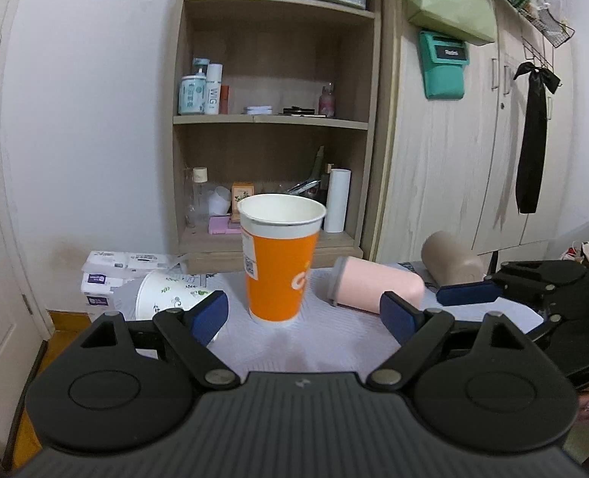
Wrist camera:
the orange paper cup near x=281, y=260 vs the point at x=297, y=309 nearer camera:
The orange paper cup near x=281, y=260
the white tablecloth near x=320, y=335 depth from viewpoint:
301mm
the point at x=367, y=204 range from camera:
712mm
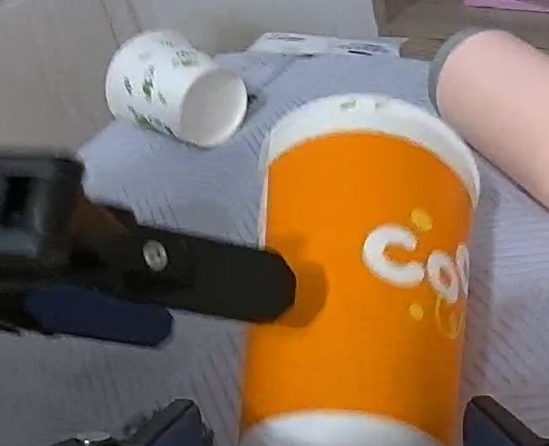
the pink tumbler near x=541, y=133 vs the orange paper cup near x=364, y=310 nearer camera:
The orange paper cup
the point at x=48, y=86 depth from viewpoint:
1324mm
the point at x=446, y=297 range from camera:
180mm
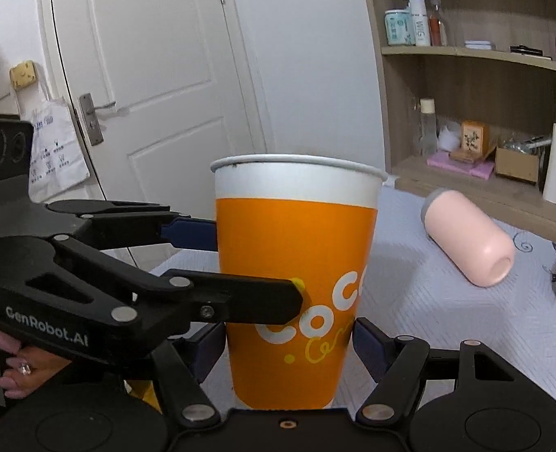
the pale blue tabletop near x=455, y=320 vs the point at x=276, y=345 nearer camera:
The point at x=276, y=345
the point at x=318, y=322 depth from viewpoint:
107mm
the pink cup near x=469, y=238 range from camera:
246mm
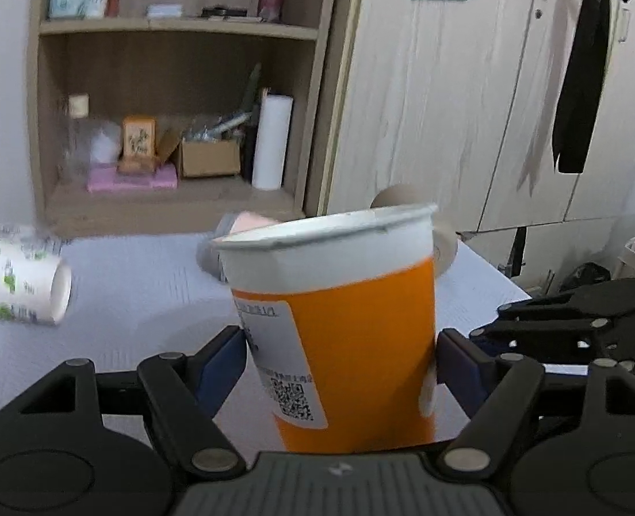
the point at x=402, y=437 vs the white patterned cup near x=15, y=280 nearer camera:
The point at x=402, y=437
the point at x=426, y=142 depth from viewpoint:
751mm
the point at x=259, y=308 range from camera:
134mm
